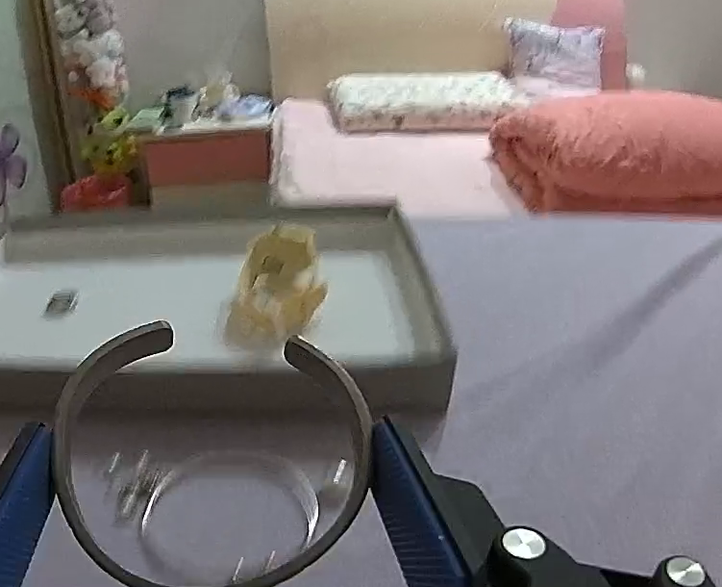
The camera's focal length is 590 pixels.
Query: the camera and pixel (136,436) more than 20 cm apart? Write 1 for yes and 0 for no.
Result: 1
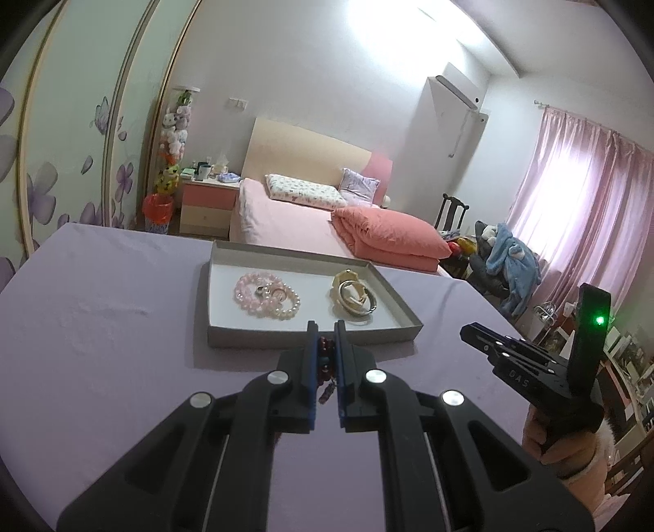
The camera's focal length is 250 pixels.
Query: the camera and pixel (345,279) more than 20 cm apart? Write 1 for yes and 0 for no.
Result: 1
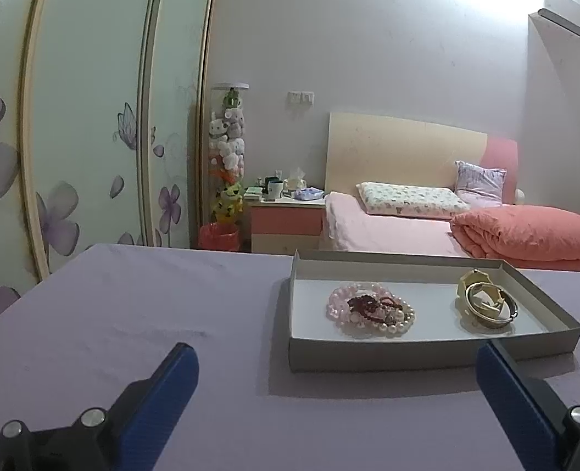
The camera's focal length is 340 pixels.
Query: the camera and pixel (297,78) more than 100 cm apart? Write 1 for yes and 0 for no.
Result: 1
